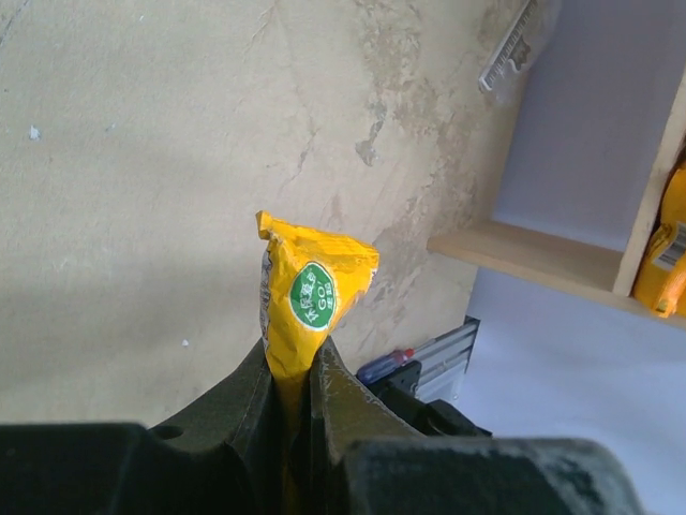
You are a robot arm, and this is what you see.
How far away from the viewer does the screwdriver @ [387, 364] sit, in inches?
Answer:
21.8 in
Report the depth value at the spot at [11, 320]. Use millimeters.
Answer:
226 mm
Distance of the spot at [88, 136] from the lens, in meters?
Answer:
0.231 m
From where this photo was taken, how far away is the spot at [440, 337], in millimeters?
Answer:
692 mm
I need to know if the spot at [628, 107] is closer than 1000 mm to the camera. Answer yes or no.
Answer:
yes
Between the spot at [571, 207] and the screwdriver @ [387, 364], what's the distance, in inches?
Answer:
14.0 in
